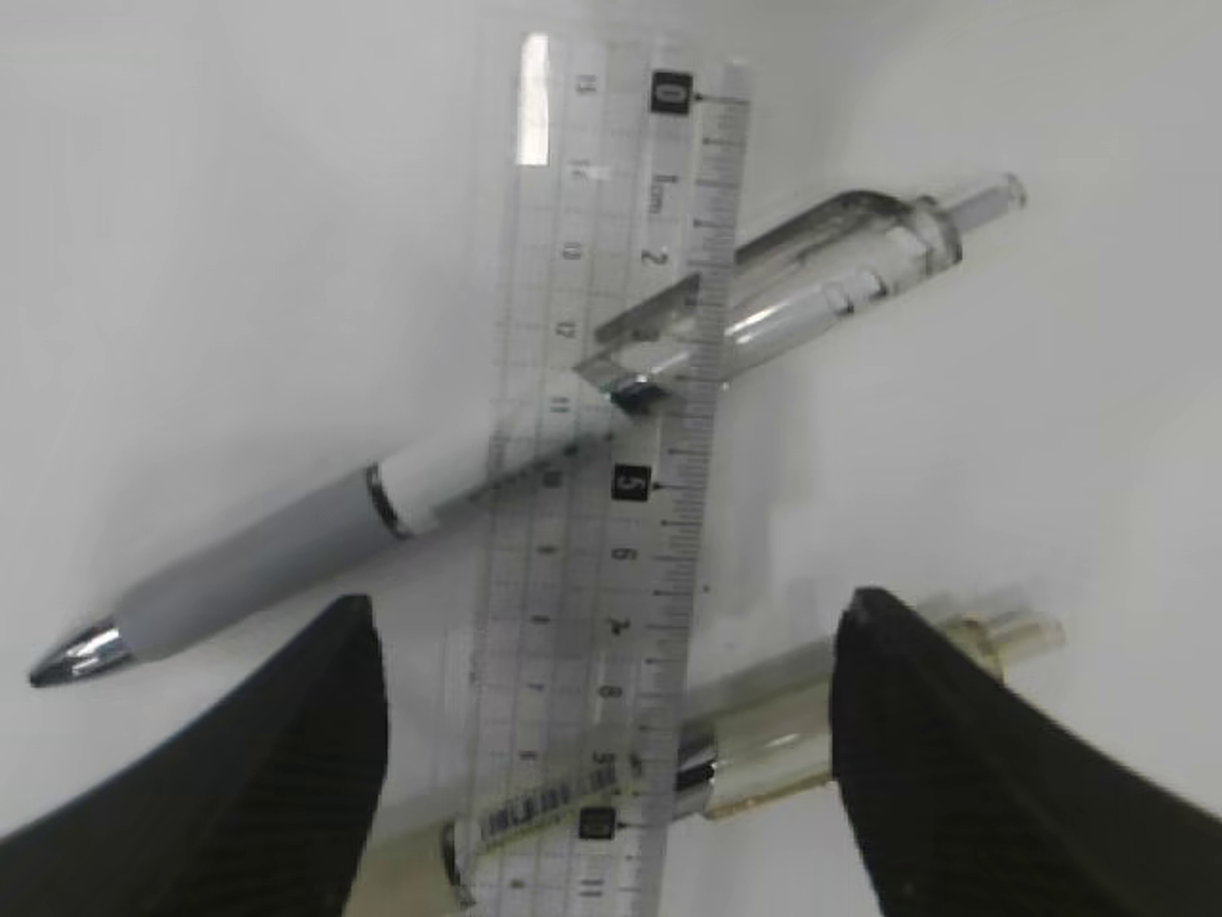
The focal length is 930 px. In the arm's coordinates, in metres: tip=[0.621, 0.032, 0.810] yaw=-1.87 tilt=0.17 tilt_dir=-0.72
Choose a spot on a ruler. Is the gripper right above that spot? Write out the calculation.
Ruler: pixel (611, 440)
Spot straight below the gripper: (596, 569)
Gap right in the picture ≈ 0.001 m
Gap up in the picture ≈ 0.020 m
Picture right, in the arm's axes = (cos(yaw), sin(yaw)) = (cos(-1.87), sin(-1.87)) = (-0.295, -0.956)
Picture up, in the arm's axes = (-sin(yaw), cos(yaw)) = (0.956, -0.295)
Move = gap right × picture right + gap up × picture up = 0.001 × (-0.295, -0.956) + 0.020 × (0.956, -0.295) = (0.019, -0.007) m
Target = tip + move = (0.621, 0.032) + (0.019, -0.007) = (0.640, 0.025) m
Length of the move = √(0.019² + (-0.007)²) = 0.02025 m
Lined up (within 0.02 m)? 0.02025 ≥ 0.02, so no
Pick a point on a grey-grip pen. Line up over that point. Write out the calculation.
Grey-grip pen: pixel (440, 488)
Spot straight below the gripper: (596, 569)
Gap right in the picture ≈ -0.022 m
Gap up in the picture ≈ 0.015 m
Picture right, in the arm's axes = (cos(yaw), sin(yaw)) = (cos(-1.87), sin(-1.87)) = (-0.295, -0.956)
Picture up, in the arm's axes = (-sin(yaw), cos(yaw)) = (0.956, -0.295)
Move = gap right × picture right + gap up × picture up = -0.022 × (-0.295, -0.956) + 0.015 × (0.956, -0.295) = (0.021, 0.017) m
Target = tip + move = (0.621, 0.032) + (0.021, 0.017) = (0.642, 0.049) m
Length of the move = √(0.021² + 0.017²) = 0.027 m
Lined up to begin with (within 0.02 m)? 0.027 ≥ 0.02, so no
